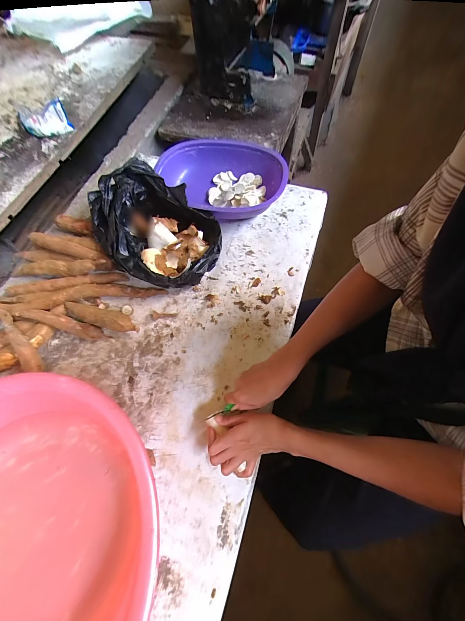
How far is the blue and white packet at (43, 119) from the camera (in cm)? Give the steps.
Edge pixels: (23, 127), (66, 113)
Real size: about 12.6 cm
Size in pixels = sqrt((66 - 23)^2 + (127 - 113)^2) = 45 px
Focal length: about 250 px
Depth = focal length * real size / size in pixels = 250 * 12.6 / 45 = 70.0 cm
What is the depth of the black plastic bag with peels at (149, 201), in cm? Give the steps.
Edge pixels: (101, 175), (199, 282)
Real size: about 30.2 cm
Size in pixels = sqrt((199 - 101)^2 + (282 - 175)^2) = 145 px
Depth = focal length * real size / size in pixels = 250 * 30.2 / 145 = 52.1 cm
